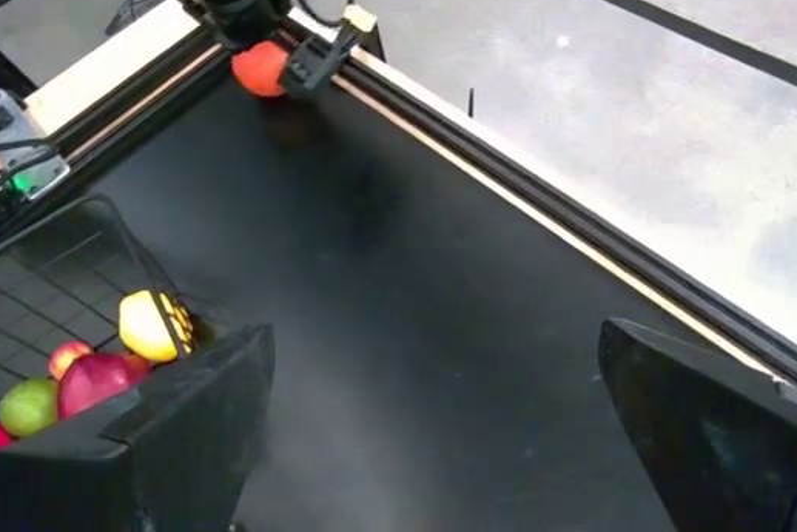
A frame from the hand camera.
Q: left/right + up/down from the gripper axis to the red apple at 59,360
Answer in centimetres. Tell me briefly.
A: Move 30.0 cm to the left and 17.6 cm down.
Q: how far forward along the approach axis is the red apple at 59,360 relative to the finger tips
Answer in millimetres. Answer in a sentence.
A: The red apple at 59,360 lies ahead of the gripper tips, along the gripper axis, by 268 mm.
